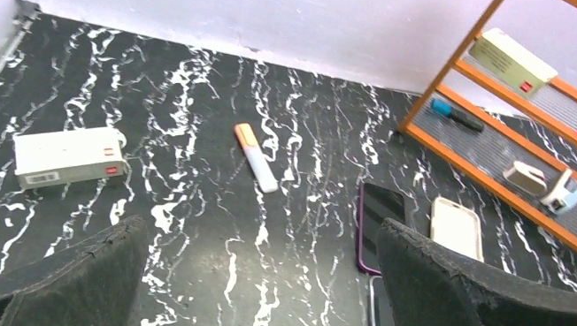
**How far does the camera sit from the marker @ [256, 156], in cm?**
about 53.9 centimeters

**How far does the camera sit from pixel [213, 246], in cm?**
about 45.0 centimeters

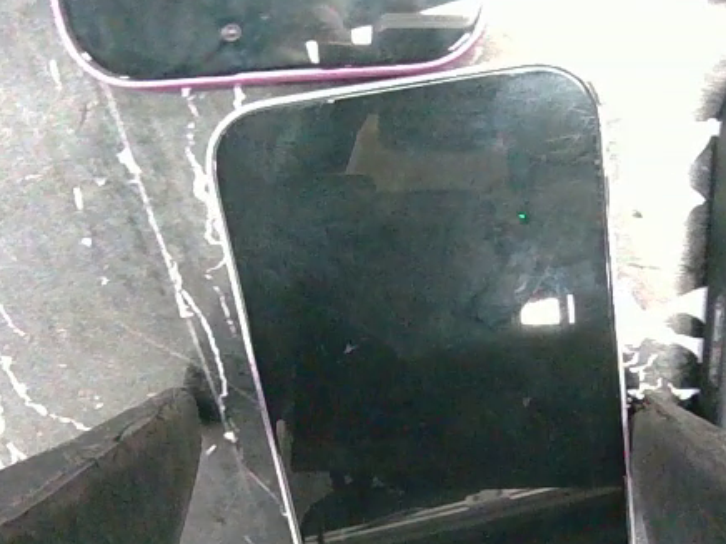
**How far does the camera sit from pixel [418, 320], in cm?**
about 13.7 centimeters

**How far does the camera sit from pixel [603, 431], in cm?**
about 14.1 centimeters

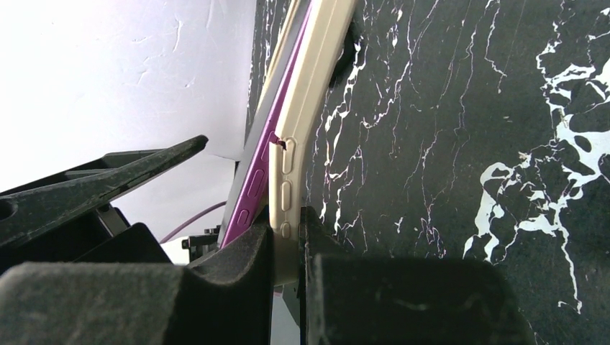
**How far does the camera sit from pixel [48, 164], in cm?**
about 59.2 centimeters

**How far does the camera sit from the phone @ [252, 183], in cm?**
about 10.7 centimeters

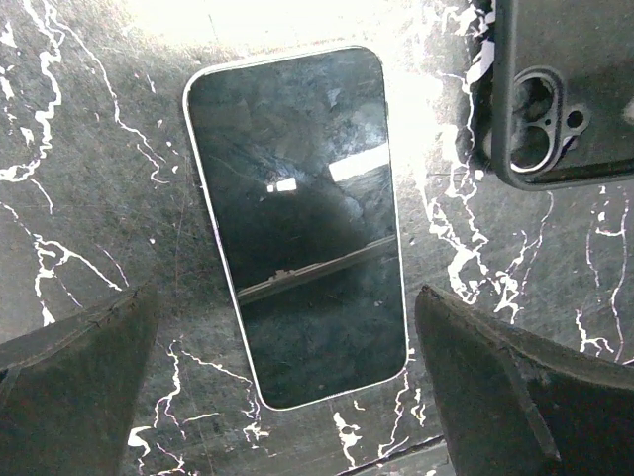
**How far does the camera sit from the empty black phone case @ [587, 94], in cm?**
about 17.6 centimeters

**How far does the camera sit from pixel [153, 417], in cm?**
about 19.0 centimeters

